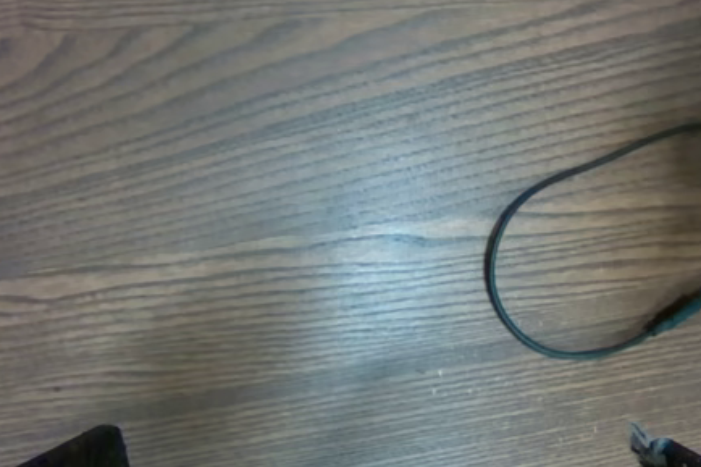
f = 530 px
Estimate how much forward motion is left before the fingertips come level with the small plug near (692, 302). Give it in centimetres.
Approx. 20.5 centimetres
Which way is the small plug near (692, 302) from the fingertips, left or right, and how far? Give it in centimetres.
18.2 centimetres to the right
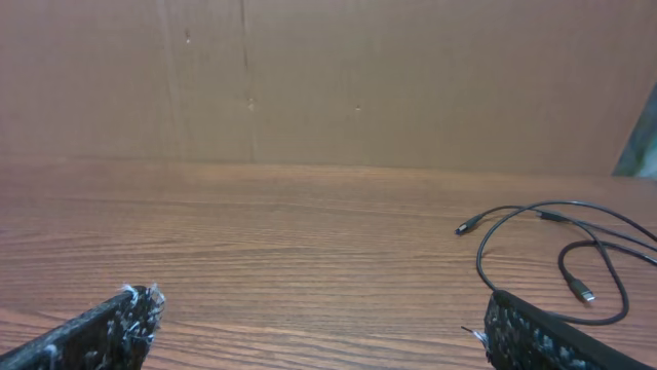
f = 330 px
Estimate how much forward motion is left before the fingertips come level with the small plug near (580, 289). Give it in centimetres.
Approx. 19.2 centimetres
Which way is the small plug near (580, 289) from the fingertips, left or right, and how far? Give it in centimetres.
26.0 centimetres to the right
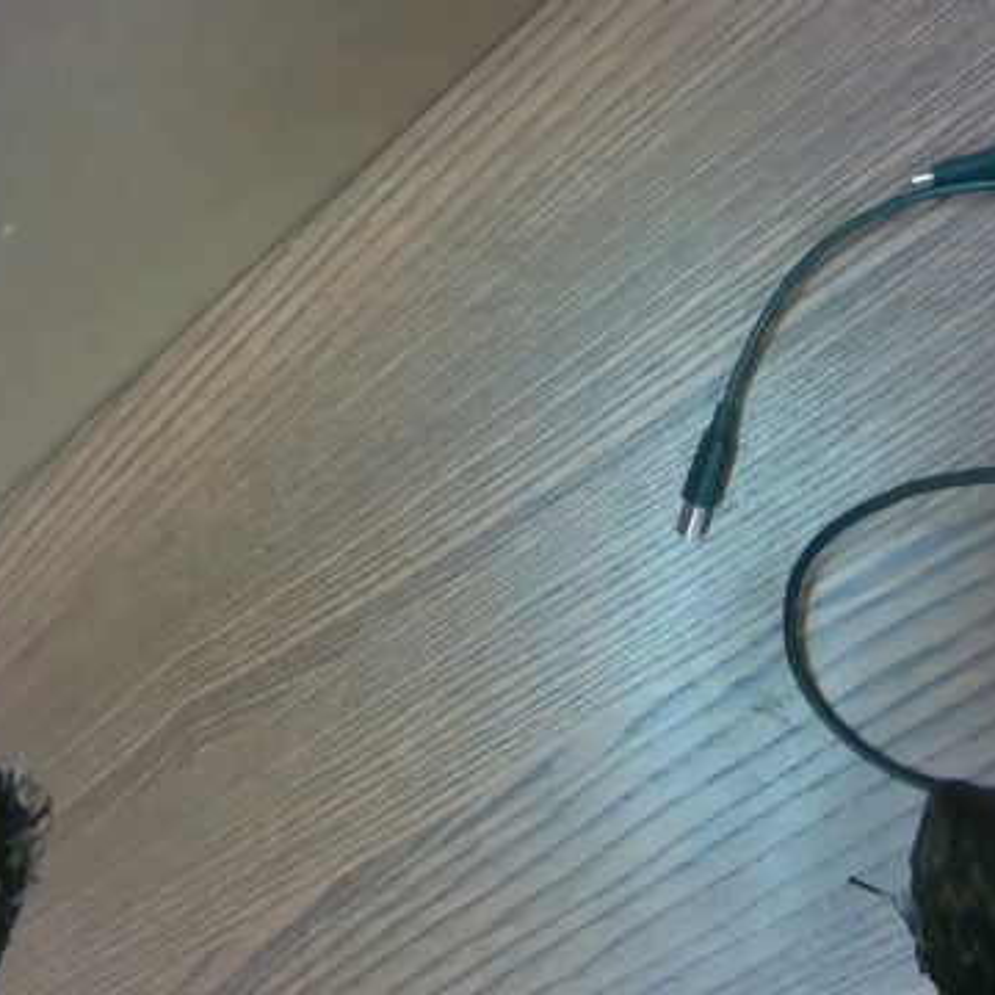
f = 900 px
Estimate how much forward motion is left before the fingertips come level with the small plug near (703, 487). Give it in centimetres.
Approx. 22.8 centimetres
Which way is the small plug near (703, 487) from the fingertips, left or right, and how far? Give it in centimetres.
7.9 centimetres to the right
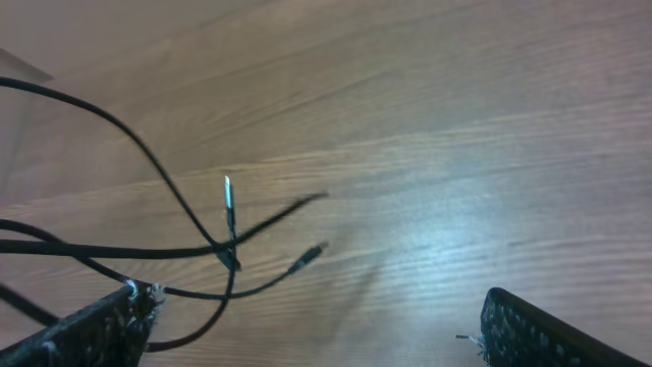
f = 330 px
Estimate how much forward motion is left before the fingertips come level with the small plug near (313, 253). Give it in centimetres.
Approx. 32.4 centimetres
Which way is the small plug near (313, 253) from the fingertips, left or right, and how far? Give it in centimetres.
1.7 centimetres to the left
